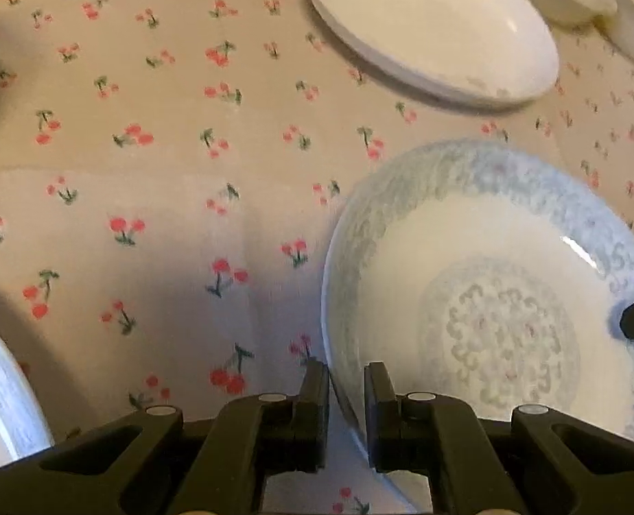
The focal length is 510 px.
Question: Is the surface at <405, 447> nearer to the point the photo was taken from than the surface at <530, 274>? Reply YES or NO.
Answer: YES.

Question: What depth does the camera see the surface at <291, 436> at?
Answer: I'd estimate 9.7 centimetres.

Question: depth from camera for the surface at <130, 325>
Answer: 16.5 centimetres or so.

Question: Distance between the surface at <130, 325> and the surface at <611, 410> please
Answer: Roughly 20.1 centimetres in a straight line.

Question: Which has the larger depth value, the surface at <543, 470> or the surface at <611, 410>?
Answer: The surface at <611, 410> is the farther one.

Question: Say the depth of the surface at <125, 437>.
Answer: 8.5 centimetres or so.

Question: Estimate the real-world distance between the surface at <291, 436> and the surface at <543, 470>.
Answer: About 4.9 centimetres apart.

Question: If I drew a straight line from the surface at <530, 274> to the surface at <405, 447>, how long would it be?
Answer: ~14.4 centimetres

